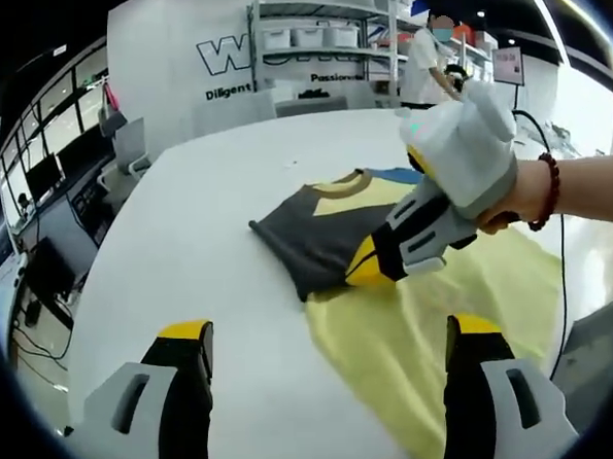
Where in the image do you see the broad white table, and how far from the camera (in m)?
[210,276], 0.248 m

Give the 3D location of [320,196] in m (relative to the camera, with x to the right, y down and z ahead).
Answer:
(0.023, -0.055, 0.354)

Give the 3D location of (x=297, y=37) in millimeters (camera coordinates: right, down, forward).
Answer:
(-122, -1847, 1500)

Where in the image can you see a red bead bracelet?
[553,190]

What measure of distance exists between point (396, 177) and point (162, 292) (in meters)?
0.436

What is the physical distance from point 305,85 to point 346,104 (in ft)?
2.779

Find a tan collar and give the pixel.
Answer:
[340, 190]

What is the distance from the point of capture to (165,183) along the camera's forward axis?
1.625ft

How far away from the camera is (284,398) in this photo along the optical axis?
13.9 centimetres

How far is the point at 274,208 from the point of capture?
34.7 cm

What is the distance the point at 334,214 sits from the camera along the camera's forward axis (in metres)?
0.314

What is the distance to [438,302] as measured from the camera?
0.188m

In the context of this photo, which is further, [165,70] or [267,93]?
[165,70]

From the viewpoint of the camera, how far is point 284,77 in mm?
2166

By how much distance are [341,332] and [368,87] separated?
8.105 feet

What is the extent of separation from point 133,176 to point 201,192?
1479 millimetres

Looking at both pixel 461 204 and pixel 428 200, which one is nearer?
pixel 461 204

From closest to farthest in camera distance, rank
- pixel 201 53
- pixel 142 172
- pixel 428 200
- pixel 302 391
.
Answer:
pixel 302 391
pixel 428 200
pixel 142 172
pixel 201 53

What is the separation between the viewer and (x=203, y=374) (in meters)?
0.070

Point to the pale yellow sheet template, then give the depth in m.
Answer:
(468, 295), 0.185 m

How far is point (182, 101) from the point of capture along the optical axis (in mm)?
1872
